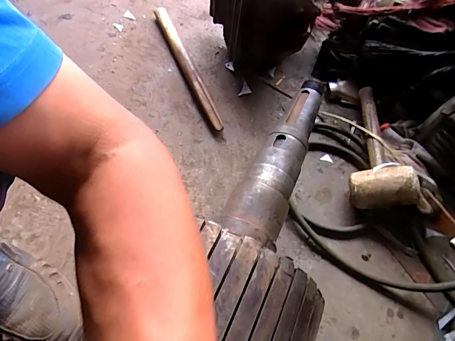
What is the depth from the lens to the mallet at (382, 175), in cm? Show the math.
Edges: (368, 87), (376, 209)
True span across the line of sight ≈ 23.8 cm
Span in the image = √((376 - 368)² + (209 - 87)²) = 122 px
Focal length ≈ 330 px
Distance from the camera = focal length × true span / span in the image = 330 × 23.8 / 122 = 64.4 cm
